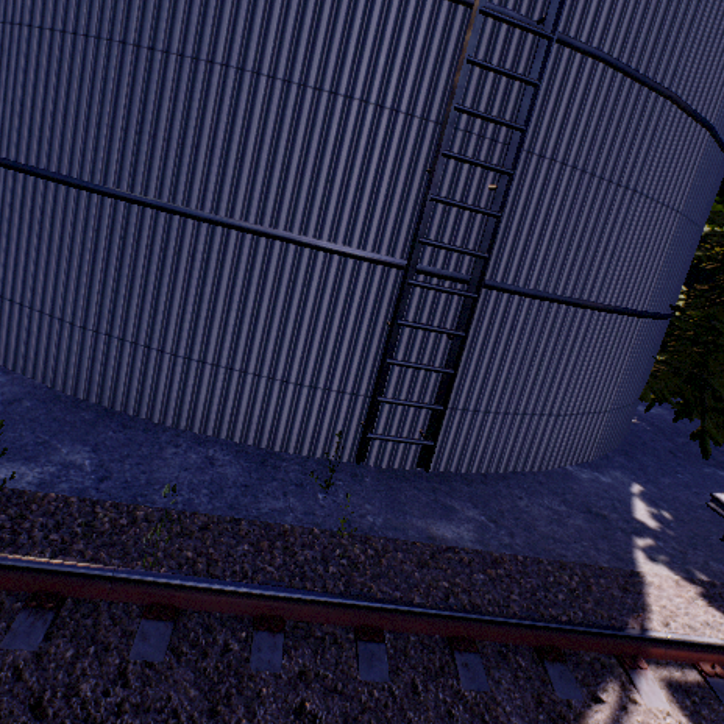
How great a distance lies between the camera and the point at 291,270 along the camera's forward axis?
6.11 m

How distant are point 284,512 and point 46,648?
251 cm

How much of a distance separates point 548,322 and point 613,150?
2.51m

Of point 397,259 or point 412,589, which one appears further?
point 397,259

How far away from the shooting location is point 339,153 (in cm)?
570

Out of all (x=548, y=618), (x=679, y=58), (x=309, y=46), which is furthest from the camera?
(x=679, y=58)

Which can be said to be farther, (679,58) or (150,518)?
(679,58)

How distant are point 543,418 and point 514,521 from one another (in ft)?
6.38

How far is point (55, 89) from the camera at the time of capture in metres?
5.99

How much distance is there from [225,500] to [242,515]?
31cm

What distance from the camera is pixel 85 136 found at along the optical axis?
5.99 meters

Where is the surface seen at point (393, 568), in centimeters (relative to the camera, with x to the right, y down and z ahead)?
(31, 195, 499)

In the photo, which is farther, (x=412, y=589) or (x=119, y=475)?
(x=119, y=475)

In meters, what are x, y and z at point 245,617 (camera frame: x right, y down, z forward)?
(-0.88, 1.91, 4.01)

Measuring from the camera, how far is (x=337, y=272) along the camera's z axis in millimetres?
6143

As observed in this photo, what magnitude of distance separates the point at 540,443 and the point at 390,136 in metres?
5.24

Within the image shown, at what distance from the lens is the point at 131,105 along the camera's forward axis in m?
5.75

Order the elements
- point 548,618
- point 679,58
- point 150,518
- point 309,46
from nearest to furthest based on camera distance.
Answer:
point 548,618 < point 150,518 < point 309,46 < point 679,58

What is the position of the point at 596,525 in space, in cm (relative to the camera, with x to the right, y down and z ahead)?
(322, 219, 705)

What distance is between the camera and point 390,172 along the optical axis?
583 centimetres

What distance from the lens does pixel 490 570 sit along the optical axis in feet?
17.6

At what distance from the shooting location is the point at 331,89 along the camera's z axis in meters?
5.49

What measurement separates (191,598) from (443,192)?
4932 mm
